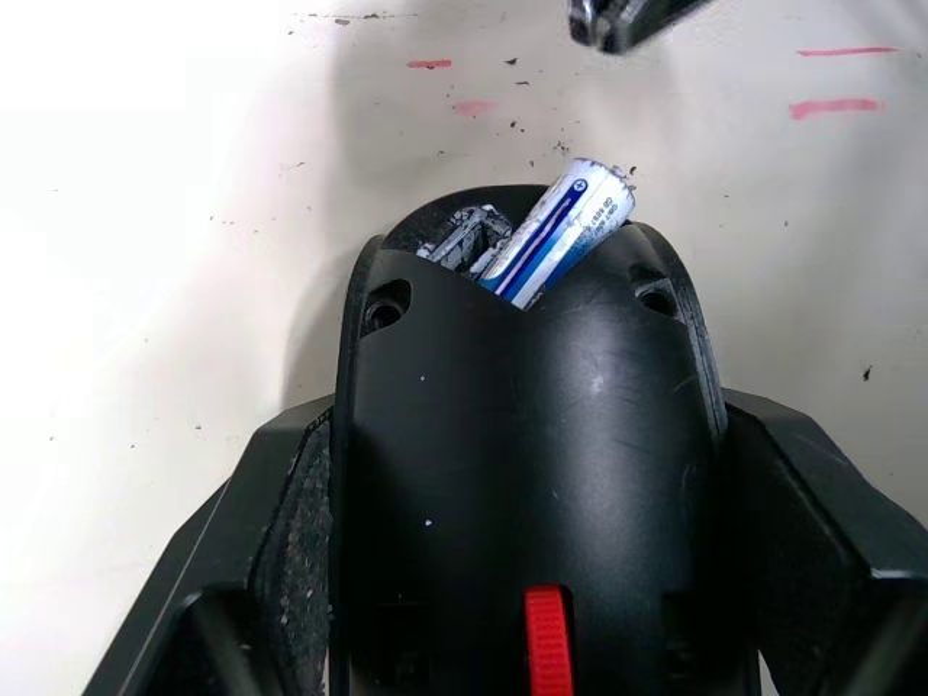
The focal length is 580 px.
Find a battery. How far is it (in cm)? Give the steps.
Position in the image: (558, 234)
Endpoints: (532, 209), (582, 256)
Size in the image = √((582 - 532)² + (256 - 209)²) = 69 px
Actual size ≈ 1.1 cm
Depth = focal length · actual size / size in the image = 580 · 1.1 / 69 = 9.2 cm
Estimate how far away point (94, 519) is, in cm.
9.9
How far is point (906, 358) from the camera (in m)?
0.108
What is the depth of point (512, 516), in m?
0.073
